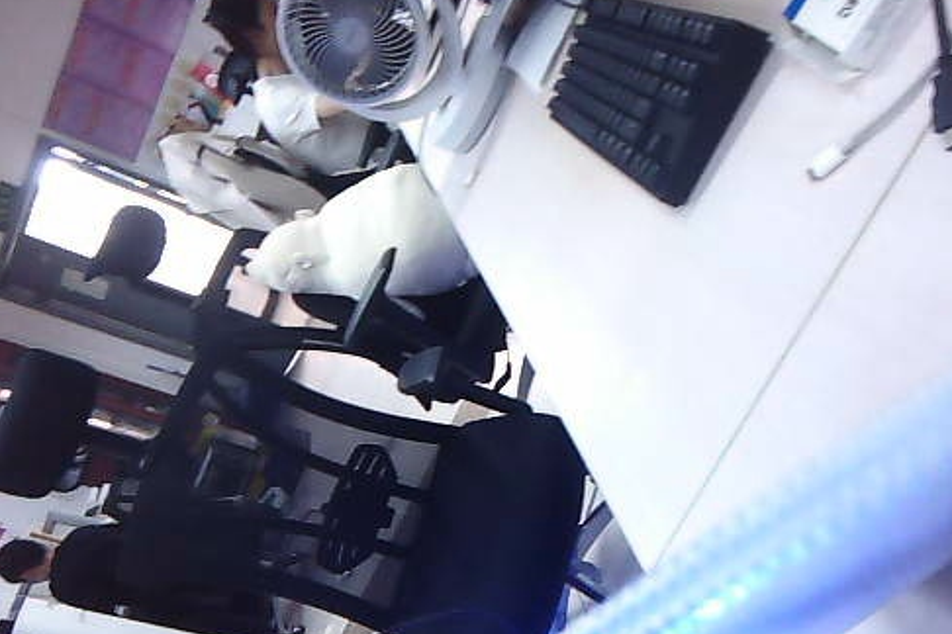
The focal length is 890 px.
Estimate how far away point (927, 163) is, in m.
0.46
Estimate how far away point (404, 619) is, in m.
1.86
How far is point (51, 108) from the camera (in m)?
5.37
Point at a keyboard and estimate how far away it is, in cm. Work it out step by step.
Position in the image: (653, 75)
Edges: (609, 161), (686, 11)
Apparent size = sqrt((686 - 609)**2 + (161 - 11)**2) = 169 px
Physical size ~ 13.3 cm
Distance = focal length * physical size / apparent size = 890 * 13.3 / 169 = 70.0 cm
